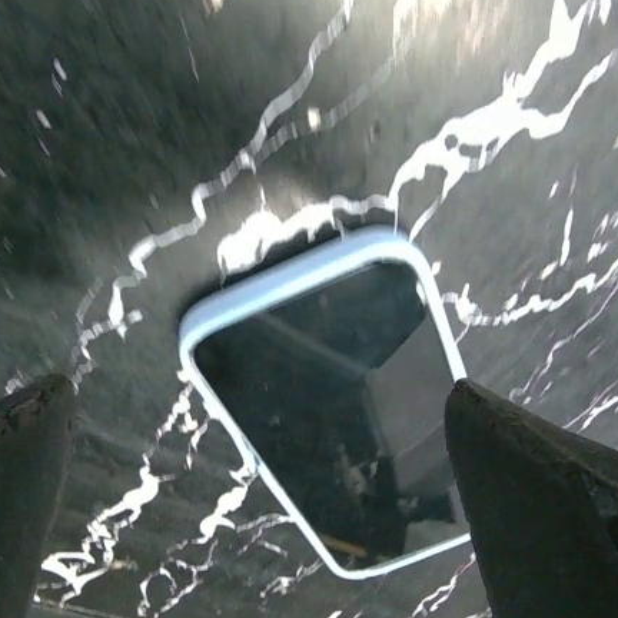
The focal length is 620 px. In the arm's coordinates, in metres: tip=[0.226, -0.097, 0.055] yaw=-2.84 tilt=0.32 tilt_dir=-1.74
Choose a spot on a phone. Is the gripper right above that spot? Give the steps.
Phone: at (322, 365)
Spot straight below the gripper: (243, 321)
Gap right in the image ~ 0.023 m
Gap up in the image ~ -0.019 m
Image right, in the arm's axes = (cos(yaw), sin(yaw)) = (cos(-2.84), sin(-2.84)) = (-0.955, -0.297)
Image up, in the arm's axes = (-sin(yaw), cos(yaw)) = (0.297, -0.955)
Move = gap right * image right + gap up * image up = 0.023 * (-0.955, -0.297) + (-0.019) * (0.297, -0.955) = (-0.028, 0.011) m
Goal = tip + move = (0.226, -0.097) + (-0.028, 0.011) = (0.198, -0.086) m
Length of the move = sqrt((-0.028)**2 + 0.011**2) = 0.030 m
Lined up (within 0.02 m)? 0.030 >= 0.02, so no
